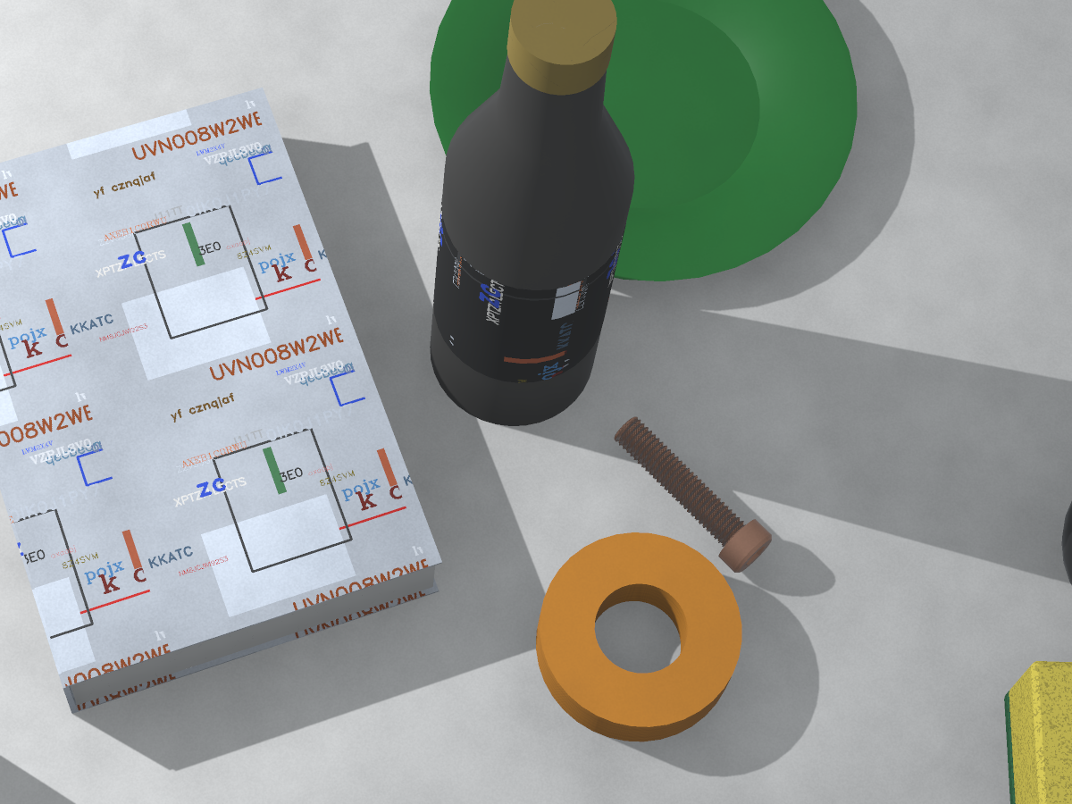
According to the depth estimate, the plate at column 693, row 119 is 38.2 inches from the camera.
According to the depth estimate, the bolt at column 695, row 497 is 35.4 inches from the camera.
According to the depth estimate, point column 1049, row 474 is 36.5 inches from the camera.
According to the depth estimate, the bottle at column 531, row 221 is 30.8 inches from the camera.
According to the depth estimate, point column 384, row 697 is 34.6 inches from the camera.
